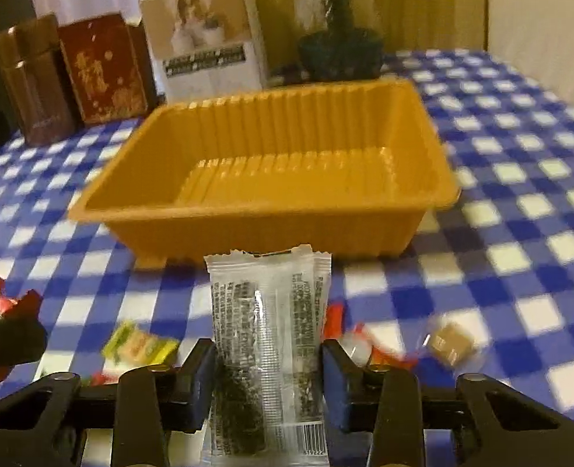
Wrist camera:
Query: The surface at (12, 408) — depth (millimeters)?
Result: 69 mm
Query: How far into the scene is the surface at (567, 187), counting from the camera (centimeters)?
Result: 34.7 cm
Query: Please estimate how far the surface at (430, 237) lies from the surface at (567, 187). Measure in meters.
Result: 0.163 m
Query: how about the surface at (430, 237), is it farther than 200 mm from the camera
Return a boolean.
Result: true
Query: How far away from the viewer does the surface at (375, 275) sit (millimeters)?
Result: 299 mm
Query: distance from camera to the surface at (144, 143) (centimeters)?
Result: 39.9 cm
